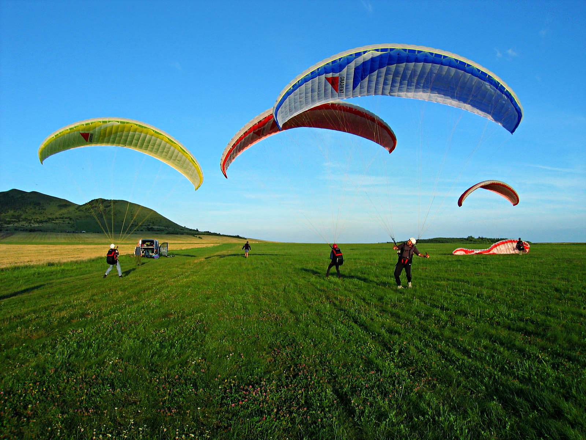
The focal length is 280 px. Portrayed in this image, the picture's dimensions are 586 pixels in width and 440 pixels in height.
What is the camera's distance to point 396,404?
3.69 meters

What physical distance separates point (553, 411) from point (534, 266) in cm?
1717

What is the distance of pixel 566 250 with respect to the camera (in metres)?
31.0

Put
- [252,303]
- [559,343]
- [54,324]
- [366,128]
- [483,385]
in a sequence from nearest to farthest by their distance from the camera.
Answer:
[483,385] → [559,343] → [54,324] → [252,303] → [366,128]

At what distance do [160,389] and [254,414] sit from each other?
4.93 ft

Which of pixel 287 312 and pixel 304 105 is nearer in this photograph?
pixel 287 312

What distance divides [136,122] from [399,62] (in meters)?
11.9

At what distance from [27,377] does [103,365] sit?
960mm

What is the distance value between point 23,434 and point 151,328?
348 cm

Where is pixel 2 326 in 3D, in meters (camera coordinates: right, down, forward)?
(-7.06, 2.60, 6.78)

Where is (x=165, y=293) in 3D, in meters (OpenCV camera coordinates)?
(-4.86, 2.80, 10.62)

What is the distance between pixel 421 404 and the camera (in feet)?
11.8

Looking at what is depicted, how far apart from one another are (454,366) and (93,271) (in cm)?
2179

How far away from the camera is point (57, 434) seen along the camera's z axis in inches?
121

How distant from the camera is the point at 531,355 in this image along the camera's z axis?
493 cm

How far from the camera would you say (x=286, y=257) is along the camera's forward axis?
28.5 meters

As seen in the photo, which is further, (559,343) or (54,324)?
(54,324)

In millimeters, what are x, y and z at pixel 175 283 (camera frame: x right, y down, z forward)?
(-5415, 2939, 12828)

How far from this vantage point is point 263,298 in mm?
9680

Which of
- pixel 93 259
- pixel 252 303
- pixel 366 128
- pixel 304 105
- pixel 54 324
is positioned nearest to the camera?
pixel 54 324

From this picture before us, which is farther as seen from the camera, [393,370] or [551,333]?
[551,333]

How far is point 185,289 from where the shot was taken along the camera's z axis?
37.9ft

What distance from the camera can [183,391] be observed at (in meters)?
3.96
